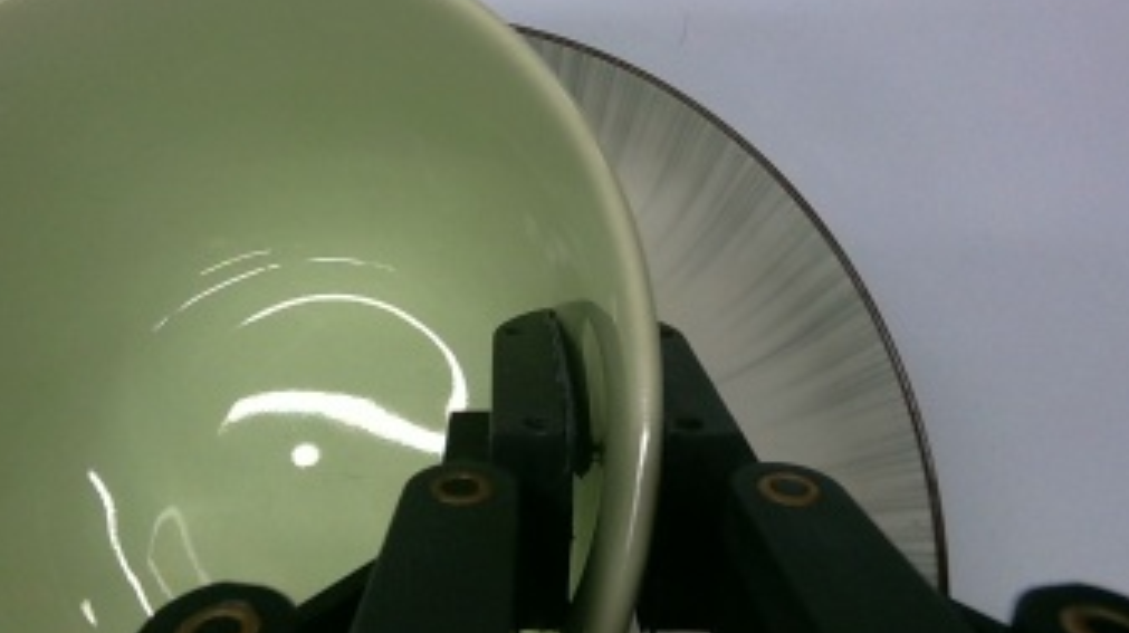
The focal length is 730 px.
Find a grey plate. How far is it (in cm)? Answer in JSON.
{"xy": [799, 329], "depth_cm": 11.0}
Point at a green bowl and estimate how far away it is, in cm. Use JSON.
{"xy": [229, 343], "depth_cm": 12.6}
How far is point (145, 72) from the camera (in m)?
0.096
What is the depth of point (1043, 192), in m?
0.129
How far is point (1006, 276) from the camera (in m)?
0.126
